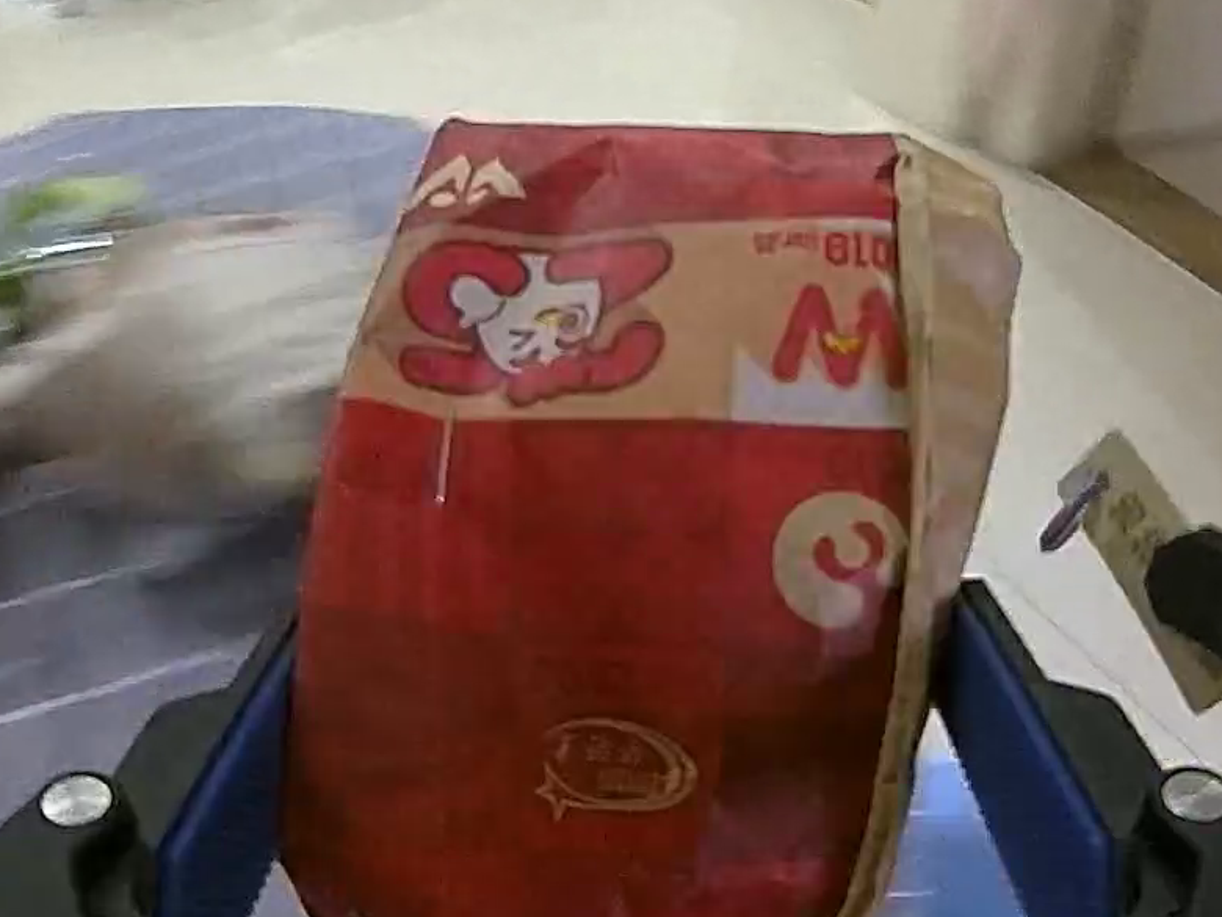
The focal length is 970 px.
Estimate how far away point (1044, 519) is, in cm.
112.1
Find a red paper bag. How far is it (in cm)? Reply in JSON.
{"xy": [661, 445], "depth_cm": 11.1}
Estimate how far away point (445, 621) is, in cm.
10.4
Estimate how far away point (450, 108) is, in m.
1.901
